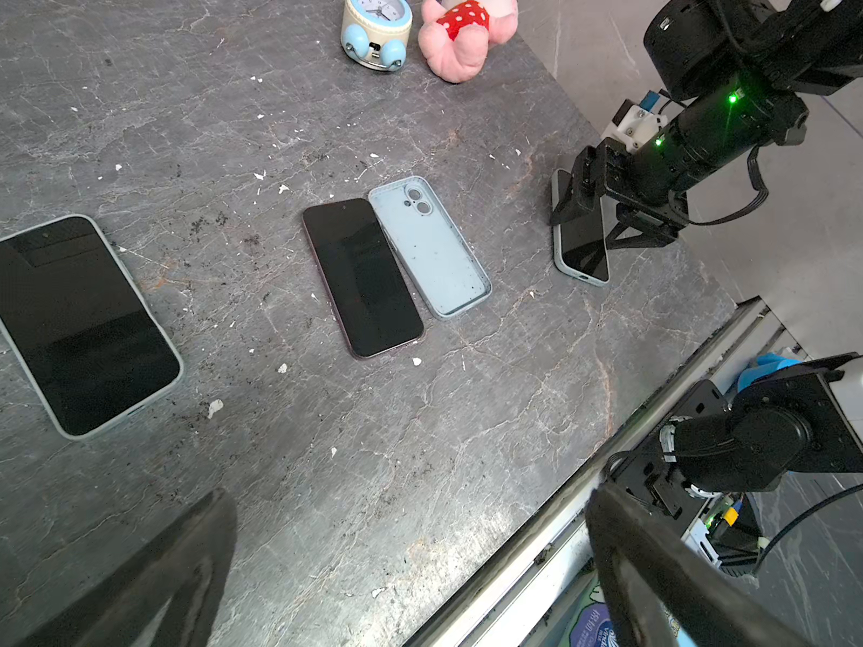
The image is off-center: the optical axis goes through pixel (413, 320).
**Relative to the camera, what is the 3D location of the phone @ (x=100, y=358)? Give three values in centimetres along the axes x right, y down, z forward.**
(-21.0, 3.2, 24.2)

